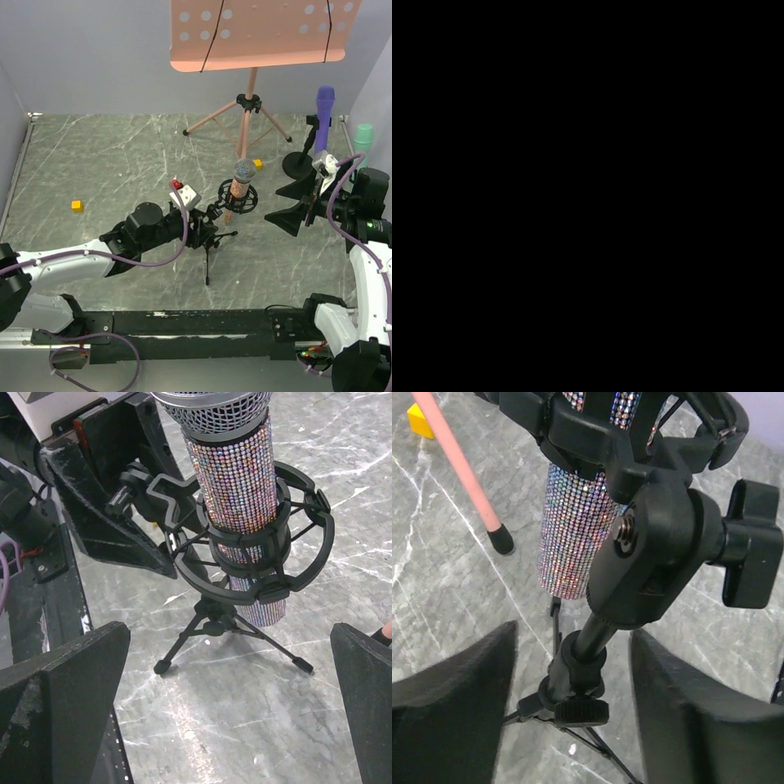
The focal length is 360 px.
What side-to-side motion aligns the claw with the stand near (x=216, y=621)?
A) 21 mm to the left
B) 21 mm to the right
A

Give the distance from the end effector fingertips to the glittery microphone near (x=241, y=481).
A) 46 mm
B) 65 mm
B

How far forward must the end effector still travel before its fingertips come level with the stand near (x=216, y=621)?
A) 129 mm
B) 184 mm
A

